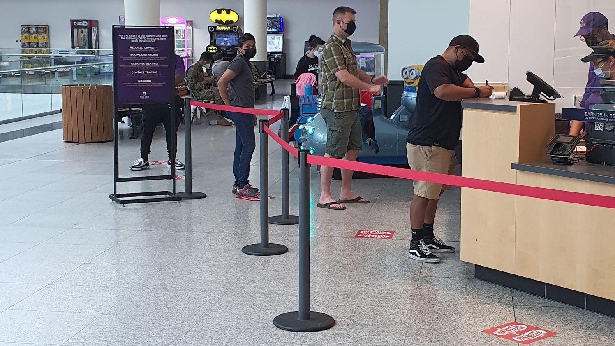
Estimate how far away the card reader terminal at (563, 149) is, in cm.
398.2
